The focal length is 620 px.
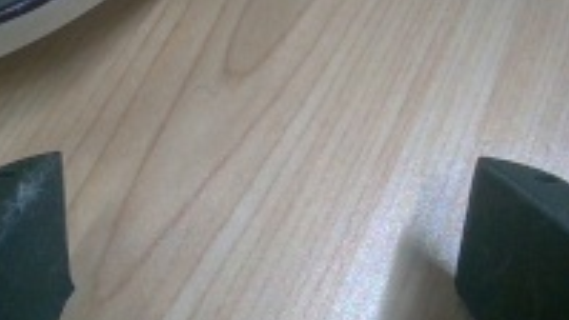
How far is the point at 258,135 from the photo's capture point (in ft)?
0.385

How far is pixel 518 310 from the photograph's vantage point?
8.2 cm

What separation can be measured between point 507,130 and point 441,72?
0.017 metres

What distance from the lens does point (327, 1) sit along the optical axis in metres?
0.135

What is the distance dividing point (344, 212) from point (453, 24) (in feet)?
0.166

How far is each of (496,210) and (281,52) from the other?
5.7cm

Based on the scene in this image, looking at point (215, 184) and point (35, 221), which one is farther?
point (215, 184)

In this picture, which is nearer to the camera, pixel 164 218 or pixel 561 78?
pixel 164 218

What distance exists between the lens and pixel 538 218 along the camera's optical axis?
0.256 ft

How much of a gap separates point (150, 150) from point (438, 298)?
0.057 m

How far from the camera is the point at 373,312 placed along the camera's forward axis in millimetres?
104

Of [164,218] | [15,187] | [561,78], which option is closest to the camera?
[15,187]

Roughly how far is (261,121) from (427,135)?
0.031m

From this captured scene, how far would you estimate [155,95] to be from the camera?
11.9 centimetres

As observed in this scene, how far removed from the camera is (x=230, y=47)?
0.127 meters

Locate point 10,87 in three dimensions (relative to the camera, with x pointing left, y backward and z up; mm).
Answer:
(54, -116, 14)

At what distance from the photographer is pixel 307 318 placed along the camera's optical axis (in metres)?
0.102

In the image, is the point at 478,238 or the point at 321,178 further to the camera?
the point at 321,178

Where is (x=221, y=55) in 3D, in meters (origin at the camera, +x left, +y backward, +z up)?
(0.013, -0.125, 0.021)

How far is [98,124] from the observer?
0.115m

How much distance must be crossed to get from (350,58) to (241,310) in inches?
2.21

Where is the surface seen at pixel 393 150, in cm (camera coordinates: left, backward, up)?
(-2.0, -11.9, 0.2)

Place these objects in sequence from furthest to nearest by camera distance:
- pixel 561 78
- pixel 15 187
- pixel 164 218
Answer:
pixel 561 78
pixel 164 218
pixel 15 187
